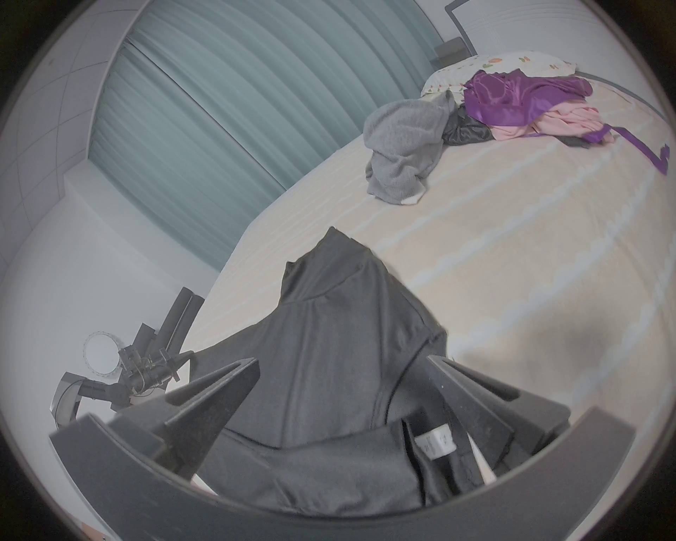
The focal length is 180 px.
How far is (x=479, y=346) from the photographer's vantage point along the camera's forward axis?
113mm

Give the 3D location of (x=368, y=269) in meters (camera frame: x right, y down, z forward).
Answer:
(0.037, -0.001, 0.220)

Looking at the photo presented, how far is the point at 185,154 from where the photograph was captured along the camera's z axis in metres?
1.16

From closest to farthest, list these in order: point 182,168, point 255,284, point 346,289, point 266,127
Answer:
point 346,289 < point 255,284 < point 266,127 < point 182,168

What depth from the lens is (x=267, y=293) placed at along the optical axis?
15.30 inches

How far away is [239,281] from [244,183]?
1265mm

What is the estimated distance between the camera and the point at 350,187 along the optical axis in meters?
0.45

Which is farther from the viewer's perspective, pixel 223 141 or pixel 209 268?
pixel 209 268

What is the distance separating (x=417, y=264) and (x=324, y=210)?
1.096ft

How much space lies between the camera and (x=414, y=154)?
0.27m

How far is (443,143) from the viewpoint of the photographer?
30.0cm

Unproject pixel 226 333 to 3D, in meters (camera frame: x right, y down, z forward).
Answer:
(-0.290, 0.165, 0.416)

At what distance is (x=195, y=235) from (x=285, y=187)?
1338 millimetres

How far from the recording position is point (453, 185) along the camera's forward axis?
0.741 ft

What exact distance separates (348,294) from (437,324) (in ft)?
0.37

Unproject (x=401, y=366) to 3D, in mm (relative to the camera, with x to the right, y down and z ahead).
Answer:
(54, 81, 137)

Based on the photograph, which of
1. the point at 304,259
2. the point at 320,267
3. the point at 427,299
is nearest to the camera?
the point at 427,299

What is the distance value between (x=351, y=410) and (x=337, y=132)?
1.53m

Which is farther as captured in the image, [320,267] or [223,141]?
[223,141]

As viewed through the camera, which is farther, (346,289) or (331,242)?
(331,242)

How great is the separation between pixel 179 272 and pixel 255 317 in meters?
2.33

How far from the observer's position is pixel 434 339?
0.441ft

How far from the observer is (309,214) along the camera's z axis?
1.722 feet
